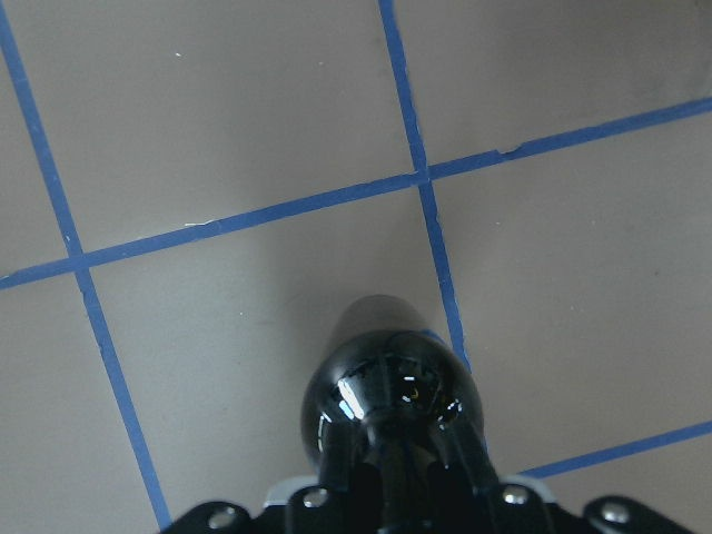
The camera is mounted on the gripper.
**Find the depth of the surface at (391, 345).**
197 mm

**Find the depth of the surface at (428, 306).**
368 mm

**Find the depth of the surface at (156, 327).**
359 mm

